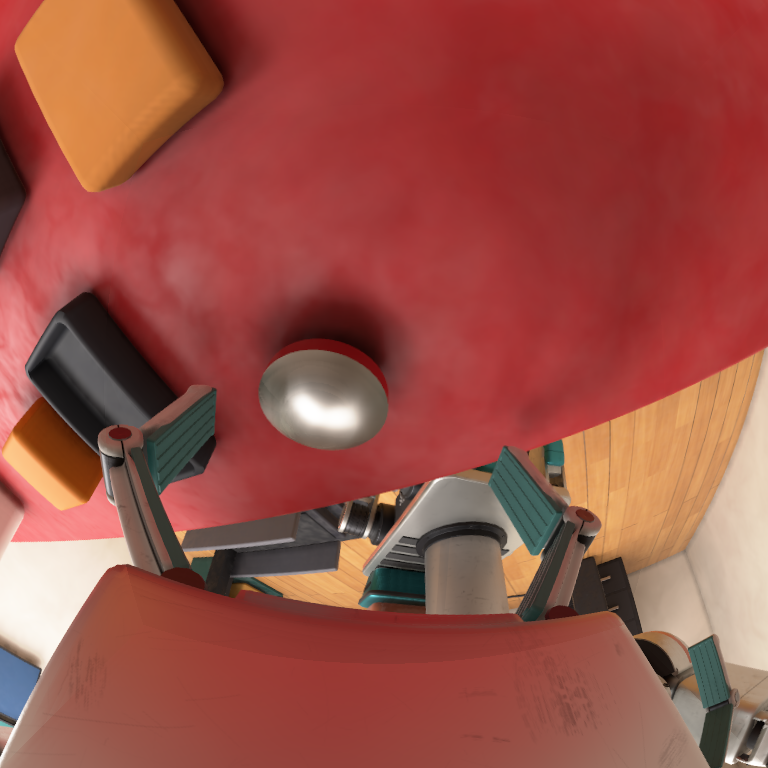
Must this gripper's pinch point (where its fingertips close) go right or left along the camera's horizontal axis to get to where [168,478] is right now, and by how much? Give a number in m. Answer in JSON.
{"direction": "left", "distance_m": 0.070}

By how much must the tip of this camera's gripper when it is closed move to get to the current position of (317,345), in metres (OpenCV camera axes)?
(-0.016, -0.043, -0.026)

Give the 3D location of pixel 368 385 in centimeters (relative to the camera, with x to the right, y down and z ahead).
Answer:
(-0.6, 0.1, 14.7)

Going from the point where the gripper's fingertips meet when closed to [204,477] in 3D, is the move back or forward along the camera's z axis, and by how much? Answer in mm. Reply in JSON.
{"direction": "forward", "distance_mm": 74}

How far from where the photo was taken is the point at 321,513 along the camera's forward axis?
1469mm

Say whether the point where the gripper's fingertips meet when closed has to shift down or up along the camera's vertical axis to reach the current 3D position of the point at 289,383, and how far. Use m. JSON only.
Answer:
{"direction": "up", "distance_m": 0.028}

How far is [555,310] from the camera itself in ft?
0.494

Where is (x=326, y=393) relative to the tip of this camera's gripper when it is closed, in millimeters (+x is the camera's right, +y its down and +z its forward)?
(-11, -24, -29)

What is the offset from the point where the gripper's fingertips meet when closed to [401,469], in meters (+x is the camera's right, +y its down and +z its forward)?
(0.023, 0.027, 0.053)

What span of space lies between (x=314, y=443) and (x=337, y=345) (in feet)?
0.154

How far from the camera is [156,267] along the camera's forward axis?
142 mm

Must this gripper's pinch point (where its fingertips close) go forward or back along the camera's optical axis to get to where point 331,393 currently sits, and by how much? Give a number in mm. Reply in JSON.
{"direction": "back", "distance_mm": 28}

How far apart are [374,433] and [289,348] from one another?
0.056 m

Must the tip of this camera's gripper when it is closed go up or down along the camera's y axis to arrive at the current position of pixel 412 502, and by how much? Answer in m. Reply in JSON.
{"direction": "down", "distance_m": 0.188}

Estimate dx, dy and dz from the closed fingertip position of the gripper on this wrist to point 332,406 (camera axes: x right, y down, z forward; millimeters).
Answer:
(-10, -18, -25)

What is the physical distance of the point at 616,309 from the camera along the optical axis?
0.147 meters

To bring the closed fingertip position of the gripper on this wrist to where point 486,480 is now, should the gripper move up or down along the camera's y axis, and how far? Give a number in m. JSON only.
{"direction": "down", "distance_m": 0.134}

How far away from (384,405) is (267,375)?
0.053 m

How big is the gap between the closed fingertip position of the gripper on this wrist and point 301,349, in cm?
5.5

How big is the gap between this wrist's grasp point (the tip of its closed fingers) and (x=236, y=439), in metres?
0.094
